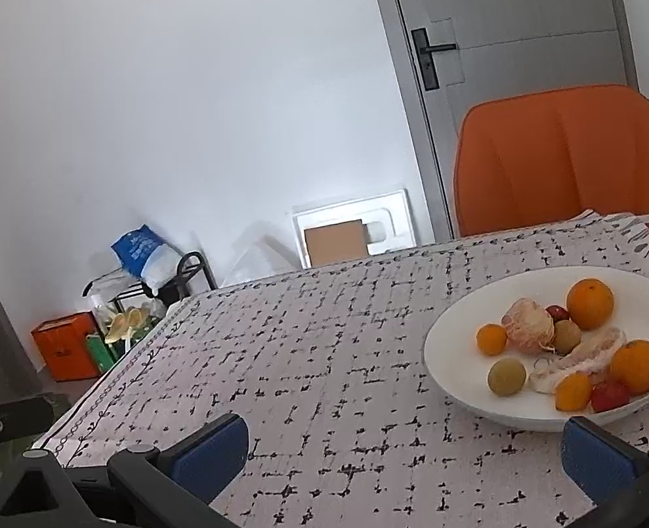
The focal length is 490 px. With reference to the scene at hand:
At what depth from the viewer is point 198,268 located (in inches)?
83.75

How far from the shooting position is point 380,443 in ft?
1.084

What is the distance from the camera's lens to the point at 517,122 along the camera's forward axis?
0.825m

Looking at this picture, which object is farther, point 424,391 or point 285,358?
point 285,358

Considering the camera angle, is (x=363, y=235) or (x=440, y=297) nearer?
(x=440, y=297)

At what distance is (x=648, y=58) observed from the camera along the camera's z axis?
1.307 meters

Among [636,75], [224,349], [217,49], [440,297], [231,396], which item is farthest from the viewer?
[217,49]

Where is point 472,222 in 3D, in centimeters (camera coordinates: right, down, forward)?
(24.3, -7.2, 78.8)

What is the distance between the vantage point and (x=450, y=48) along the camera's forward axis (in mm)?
1616

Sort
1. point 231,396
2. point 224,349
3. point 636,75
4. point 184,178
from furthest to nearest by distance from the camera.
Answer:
point 184,178 > point 636,75 > point 224,349 > point 231,396

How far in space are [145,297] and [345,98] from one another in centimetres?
123.8

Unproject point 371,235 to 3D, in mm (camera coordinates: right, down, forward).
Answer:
(185, -113, 1932)

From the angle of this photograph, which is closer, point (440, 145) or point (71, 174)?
point (440, 145)

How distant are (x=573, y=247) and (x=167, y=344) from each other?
20.42 inches

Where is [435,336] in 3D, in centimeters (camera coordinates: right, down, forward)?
(8.6, 5.6, 37.3)

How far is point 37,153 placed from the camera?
2185 mm

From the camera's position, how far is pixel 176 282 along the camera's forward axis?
2.074 metres

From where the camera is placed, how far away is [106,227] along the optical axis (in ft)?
7.402

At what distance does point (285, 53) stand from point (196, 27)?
1.354ft

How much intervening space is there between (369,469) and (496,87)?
5.384ft

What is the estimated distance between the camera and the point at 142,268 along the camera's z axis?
2027 mm

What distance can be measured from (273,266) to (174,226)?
1.940 feet

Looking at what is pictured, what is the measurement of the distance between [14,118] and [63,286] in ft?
3.138
